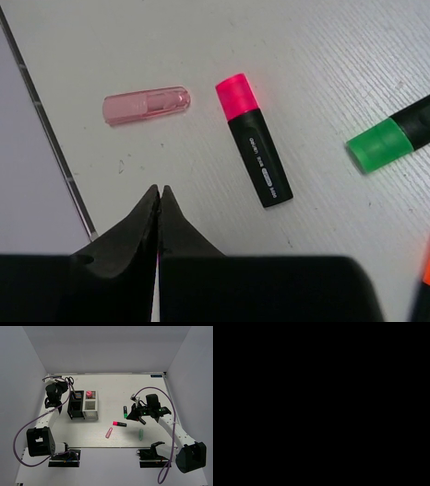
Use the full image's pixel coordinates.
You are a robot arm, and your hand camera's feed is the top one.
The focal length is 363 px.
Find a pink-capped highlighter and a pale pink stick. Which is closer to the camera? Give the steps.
Pink-capped highlighter: at (253, 139), depth: about 27.4 cm
Pale pink stick: at (145, 105), depth: about 32.1 cm
Comparison: 27.4 < 32.1
Answer: pink-capped highlighter
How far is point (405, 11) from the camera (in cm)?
25.0
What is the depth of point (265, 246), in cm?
27.7
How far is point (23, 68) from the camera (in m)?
0.41
